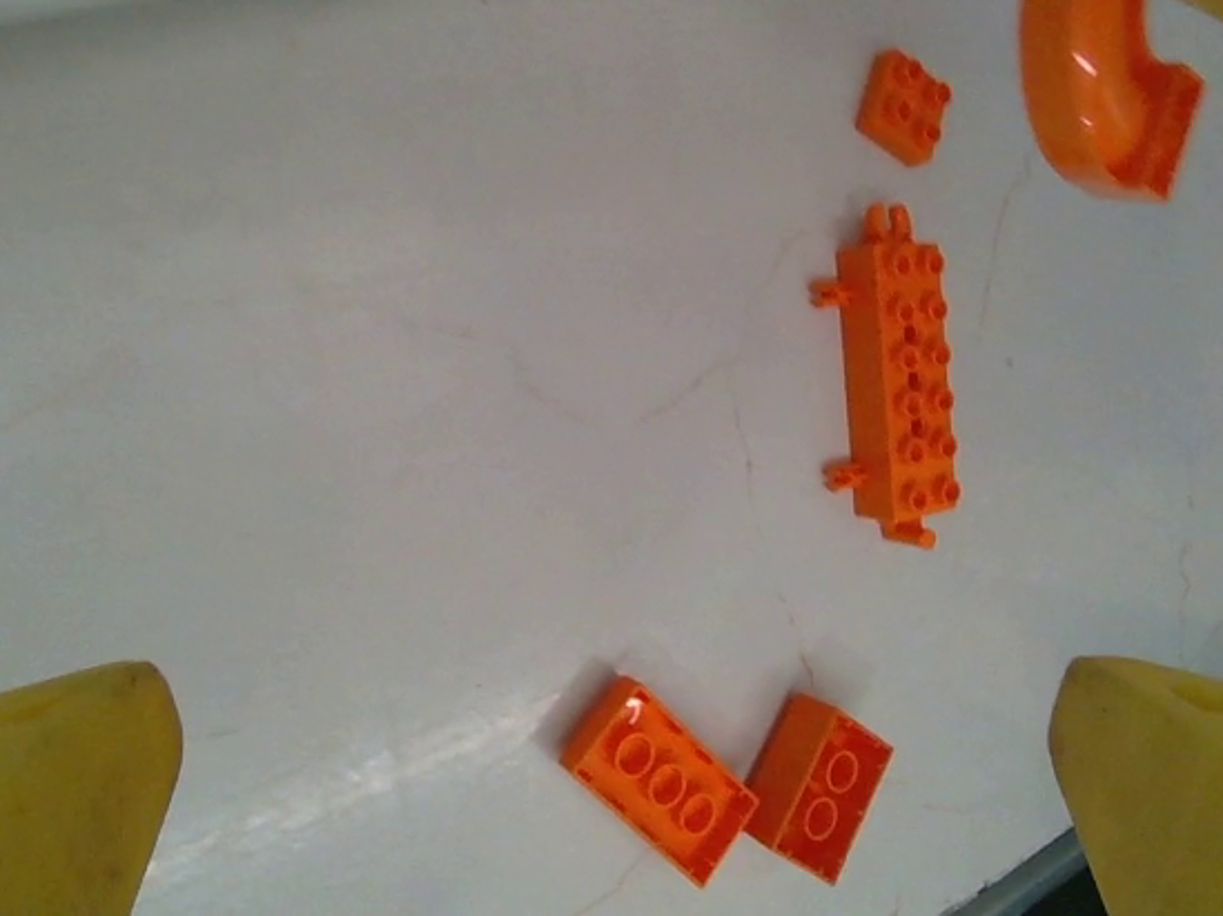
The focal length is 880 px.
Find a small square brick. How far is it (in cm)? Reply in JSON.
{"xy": [907, 101], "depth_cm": 31.2}
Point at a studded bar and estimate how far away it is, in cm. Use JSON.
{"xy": [903, 382], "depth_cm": 30.2}
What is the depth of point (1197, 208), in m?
0.43
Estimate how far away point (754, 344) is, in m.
0.29
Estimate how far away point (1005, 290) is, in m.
0.36
